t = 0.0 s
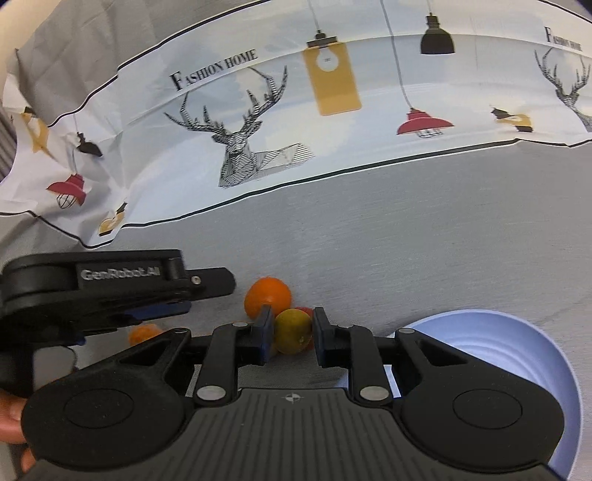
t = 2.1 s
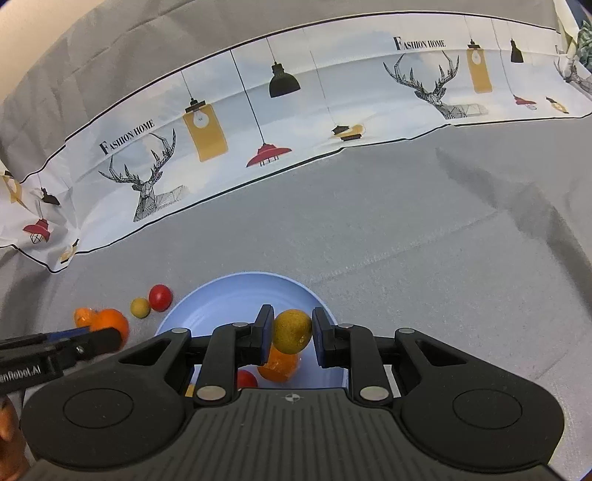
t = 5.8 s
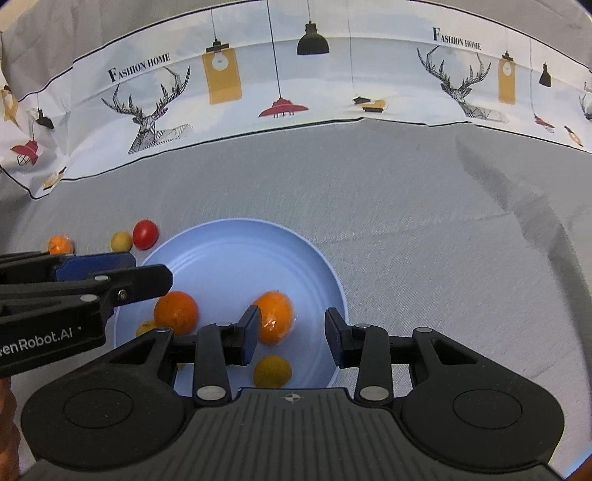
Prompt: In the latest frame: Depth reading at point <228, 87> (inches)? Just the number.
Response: 17

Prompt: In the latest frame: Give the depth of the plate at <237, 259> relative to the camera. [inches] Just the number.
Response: 10

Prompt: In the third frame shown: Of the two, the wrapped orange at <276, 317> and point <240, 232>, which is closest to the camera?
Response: wrapped orange at <276, 317>

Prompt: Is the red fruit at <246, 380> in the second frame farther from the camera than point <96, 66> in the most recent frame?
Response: No.

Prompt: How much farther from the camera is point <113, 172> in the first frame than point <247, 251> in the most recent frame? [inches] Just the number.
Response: 6

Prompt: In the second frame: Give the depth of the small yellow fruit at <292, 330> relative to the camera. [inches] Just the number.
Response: 5

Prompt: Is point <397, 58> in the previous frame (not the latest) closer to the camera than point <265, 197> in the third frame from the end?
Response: No.

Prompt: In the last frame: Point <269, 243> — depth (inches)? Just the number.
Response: 10

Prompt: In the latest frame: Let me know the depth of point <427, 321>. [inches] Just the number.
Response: 8

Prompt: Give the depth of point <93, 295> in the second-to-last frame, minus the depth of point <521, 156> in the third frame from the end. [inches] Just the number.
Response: 5

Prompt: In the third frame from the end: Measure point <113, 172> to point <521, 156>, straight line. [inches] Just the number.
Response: 24

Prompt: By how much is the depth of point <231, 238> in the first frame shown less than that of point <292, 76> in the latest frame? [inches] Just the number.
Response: 6

